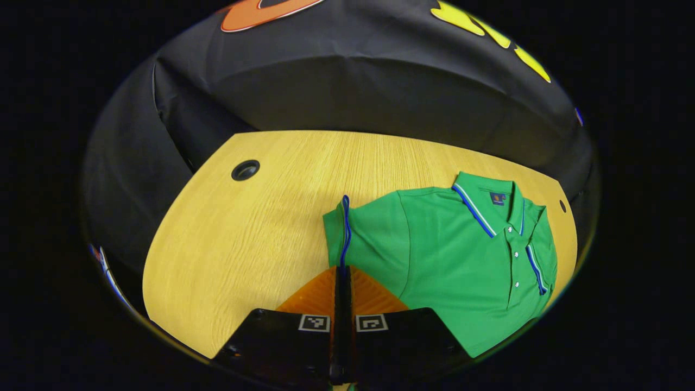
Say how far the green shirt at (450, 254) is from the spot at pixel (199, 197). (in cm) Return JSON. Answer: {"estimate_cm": 37.7}
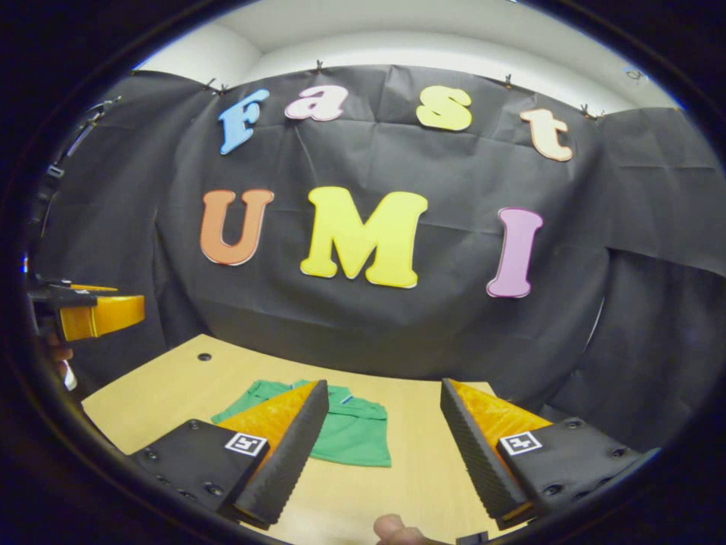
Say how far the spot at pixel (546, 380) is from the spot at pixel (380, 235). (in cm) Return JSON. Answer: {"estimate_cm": 86.3}
